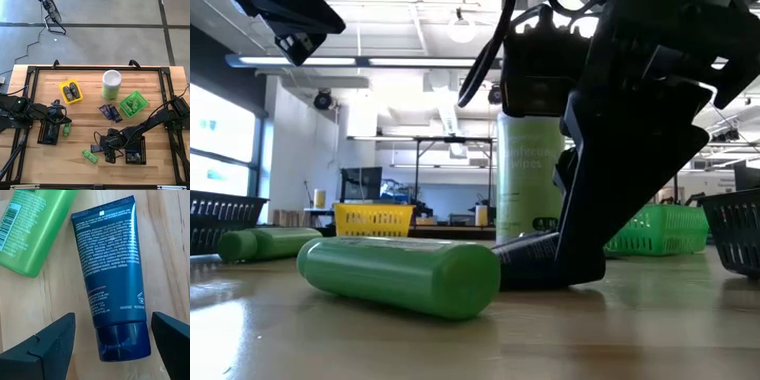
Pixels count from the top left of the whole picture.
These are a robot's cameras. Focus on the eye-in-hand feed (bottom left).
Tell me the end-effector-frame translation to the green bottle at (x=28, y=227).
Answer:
2.2 in left; 2.1 in up; 0.8 in forward
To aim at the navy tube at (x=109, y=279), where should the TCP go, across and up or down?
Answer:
0.2 in left; 1.0 in up
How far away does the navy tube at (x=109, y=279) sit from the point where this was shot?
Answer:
3.9 in
